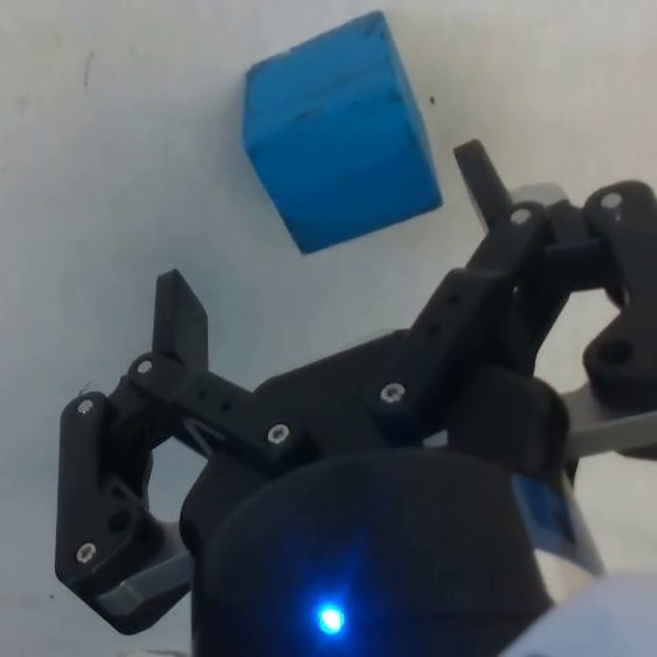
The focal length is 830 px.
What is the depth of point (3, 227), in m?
0.346
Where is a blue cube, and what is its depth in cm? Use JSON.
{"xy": [336, 143], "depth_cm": 25.4}
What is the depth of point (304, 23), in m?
0.280
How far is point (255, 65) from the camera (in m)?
0.290
